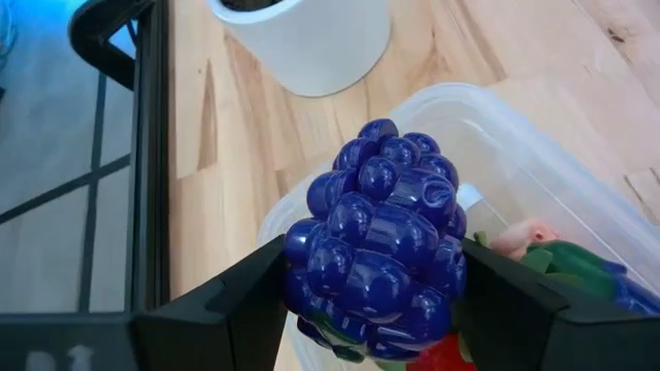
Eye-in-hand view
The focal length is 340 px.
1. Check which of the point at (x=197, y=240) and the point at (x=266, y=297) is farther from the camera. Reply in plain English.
Of the point at (x=197, y=240) and the point at (x=266, y=297), the one with the larger depth is the point at (x=197, y=240).
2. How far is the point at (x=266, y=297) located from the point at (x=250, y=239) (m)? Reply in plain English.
The straight-line distance between the point at (x=266, y=297) and the point at (x=250, y=239) is 0.147 m.
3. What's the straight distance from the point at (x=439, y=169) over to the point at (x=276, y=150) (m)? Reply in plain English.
The estimated distance from the point at (x=276, y=150) to the point at (x=439, y=169) is 0.157 m.
